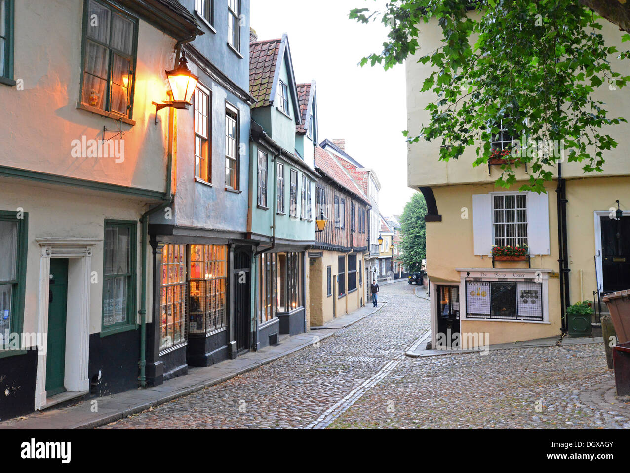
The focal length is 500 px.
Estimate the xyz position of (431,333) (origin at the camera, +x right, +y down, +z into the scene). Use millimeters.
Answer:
(3989, 3323, 17219)

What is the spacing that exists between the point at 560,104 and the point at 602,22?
7.04m

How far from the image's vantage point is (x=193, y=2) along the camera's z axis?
10.9m

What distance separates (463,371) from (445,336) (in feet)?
16.9

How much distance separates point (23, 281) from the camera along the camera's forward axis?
7102 millimetres

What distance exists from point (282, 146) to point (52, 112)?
431 inches

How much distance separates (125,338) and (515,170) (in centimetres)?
1203

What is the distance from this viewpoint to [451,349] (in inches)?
637

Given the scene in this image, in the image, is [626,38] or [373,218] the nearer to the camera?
[626,38]

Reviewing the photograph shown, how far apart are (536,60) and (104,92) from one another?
8.10 meters

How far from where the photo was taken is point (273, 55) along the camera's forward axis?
17490 mm

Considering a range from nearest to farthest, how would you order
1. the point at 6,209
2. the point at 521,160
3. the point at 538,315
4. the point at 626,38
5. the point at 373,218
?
1. the point at 6,209
2. the point at 626,38
3. the point at 521,160
4. the point at 538,315
5. the point at 373,218

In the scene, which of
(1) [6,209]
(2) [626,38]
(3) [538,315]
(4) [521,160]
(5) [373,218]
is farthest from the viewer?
(5) [373,218]

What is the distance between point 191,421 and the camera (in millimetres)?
7750

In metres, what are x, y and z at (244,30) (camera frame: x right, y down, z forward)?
(-2.00, -5.81, 14.25)

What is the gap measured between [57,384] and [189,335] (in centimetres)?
450

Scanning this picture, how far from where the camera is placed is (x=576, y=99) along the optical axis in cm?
989

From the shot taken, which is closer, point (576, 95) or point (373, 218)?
point (576, 95)

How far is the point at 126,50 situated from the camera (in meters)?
8.72

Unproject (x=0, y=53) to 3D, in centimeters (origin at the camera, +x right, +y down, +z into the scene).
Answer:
(-395, -229, 634)

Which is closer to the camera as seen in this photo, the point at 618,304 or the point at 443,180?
the point at 618,304

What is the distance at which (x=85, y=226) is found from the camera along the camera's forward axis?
8226 millimetres

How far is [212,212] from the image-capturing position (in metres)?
11.9
